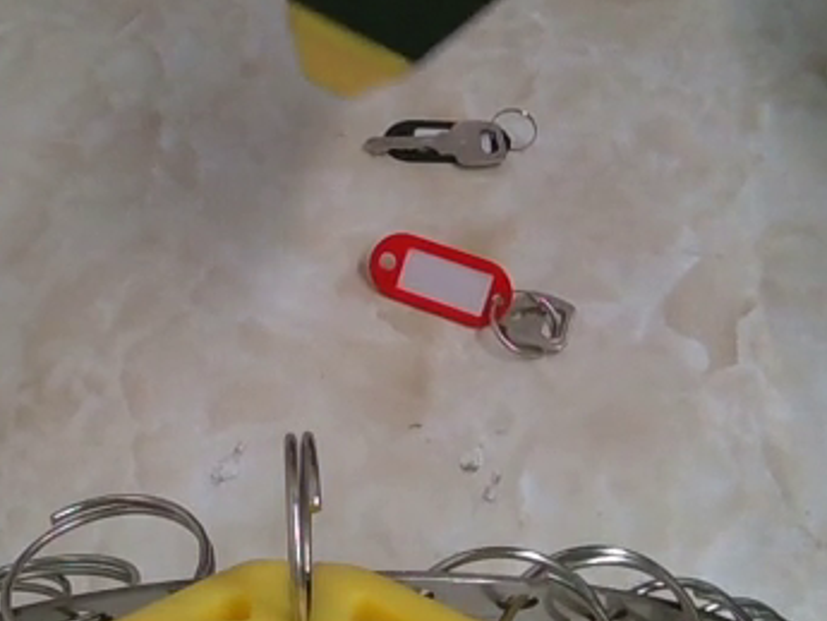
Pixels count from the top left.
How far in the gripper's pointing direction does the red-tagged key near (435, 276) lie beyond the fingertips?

Along the gripper's pointing direction, the red-tagged key near (435, 276) lies ahead of the fingertips by 21.2 centimetres.

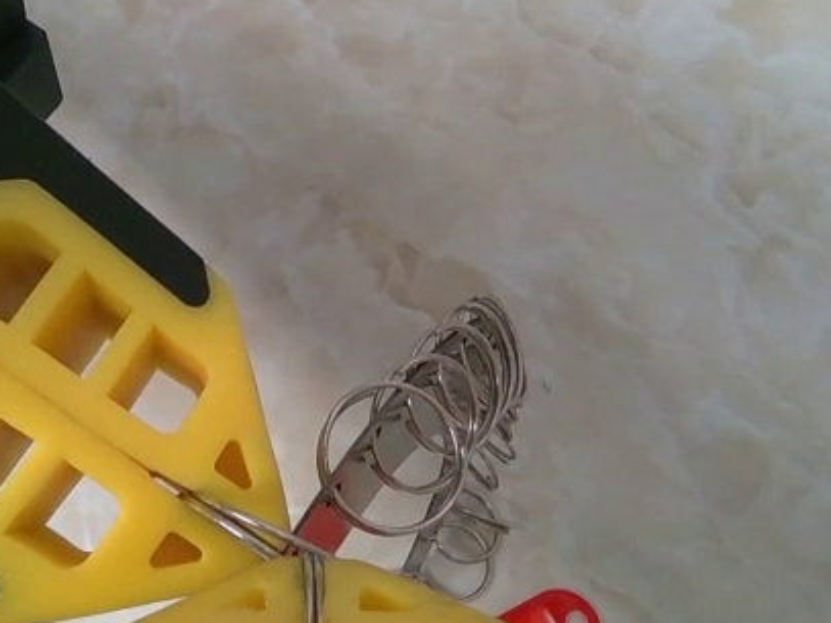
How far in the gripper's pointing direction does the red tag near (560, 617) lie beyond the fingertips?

Along the gripper's pointing direction, the red tag near (560, 617) lies ahead of the fingertips by 8.8 centimetres.

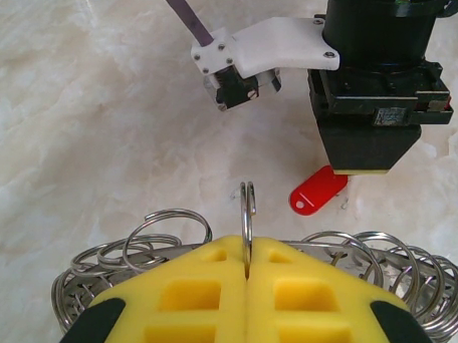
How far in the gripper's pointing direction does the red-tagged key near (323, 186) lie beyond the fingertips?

Along the gripper's pointing direction, the red-tagged key near (323, 186) lies ahead of the fingertips by 16.1 centimetres.

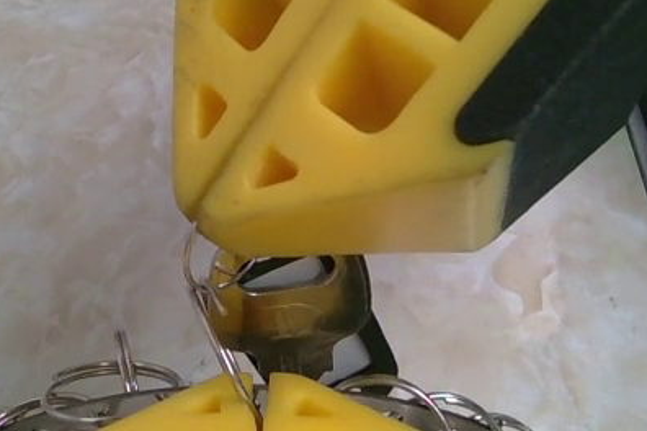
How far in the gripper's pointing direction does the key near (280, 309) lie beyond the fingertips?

Along the gripper's pointing direction, the key near (280, 309) lies ahead of the fingertips by 1.0 centimetres.

